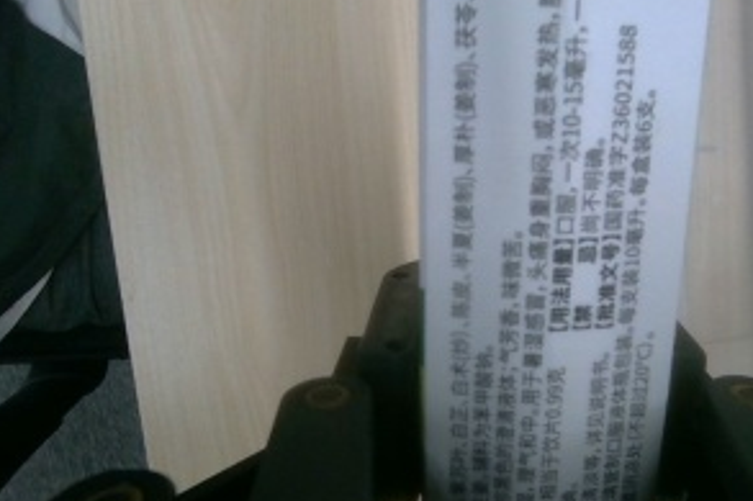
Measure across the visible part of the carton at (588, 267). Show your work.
Actual size ≈ 3.1 cm
Edges: (422, 267), (682, 267)
Apparent size = 682 − 422 = 260 px
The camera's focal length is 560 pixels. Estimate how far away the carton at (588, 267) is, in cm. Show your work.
Distance = focal length × actual size / apparent size = 560 × 3.1 / 260 = 6.7 cm
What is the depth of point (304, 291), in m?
0.265
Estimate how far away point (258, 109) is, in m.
0.251
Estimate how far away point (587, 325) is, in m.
0.066
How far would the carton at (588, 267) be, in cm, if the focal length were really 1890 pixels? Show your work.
Distance = focal length × actual size / apparent size = 1890 × 3.1 / 260 = 22.5 cm
